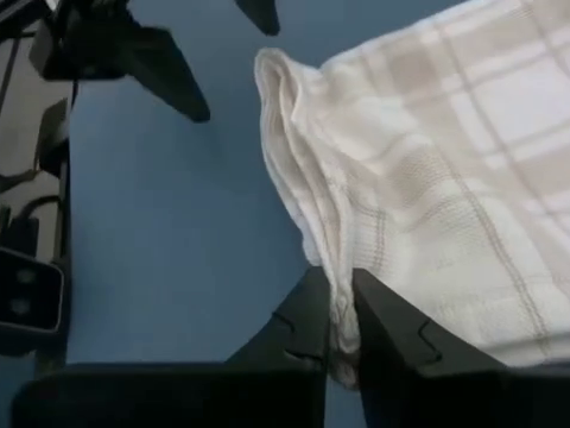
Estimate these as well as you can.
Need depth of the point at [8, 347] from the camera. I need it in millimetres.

206 millimeters

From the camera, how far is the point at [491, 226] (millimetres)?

134 millimeters

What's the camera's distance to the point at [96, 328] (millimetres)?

219 millimeters

